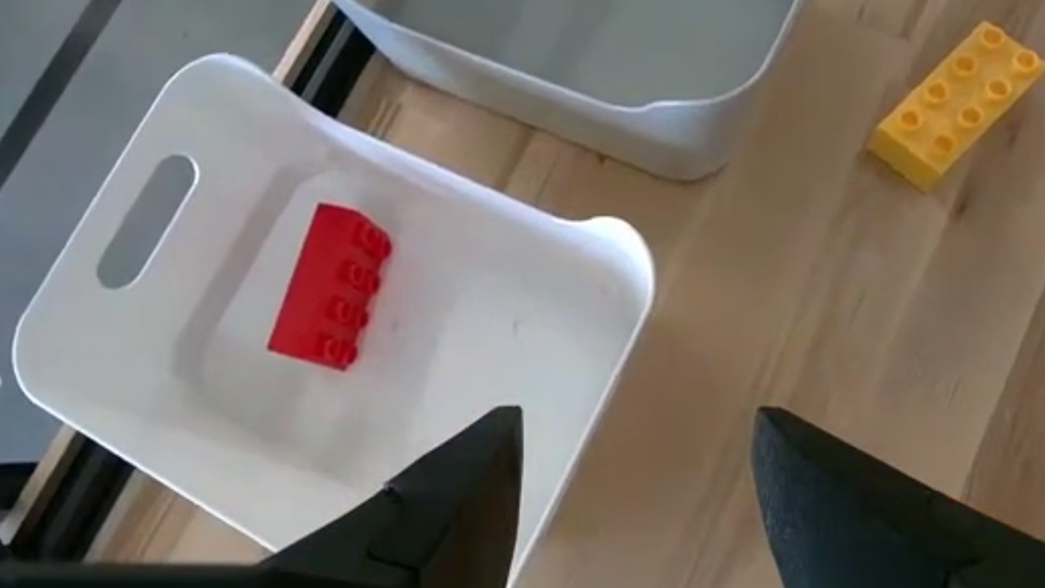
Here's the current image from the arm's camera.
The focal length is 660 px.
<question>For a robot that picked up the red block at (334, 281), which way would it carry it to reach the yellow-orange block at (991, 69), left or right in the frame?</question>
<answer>Right</answer>
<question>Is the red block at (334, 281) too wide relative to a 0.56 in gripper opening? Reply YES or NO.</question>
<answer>YES</answer>
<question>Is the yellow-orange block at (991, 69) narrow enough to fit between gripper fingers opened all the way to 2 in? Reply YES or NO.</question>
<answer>YES</answer>
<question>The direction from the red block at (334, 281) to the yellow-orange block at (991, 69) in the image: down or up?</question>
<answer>Up</answer>
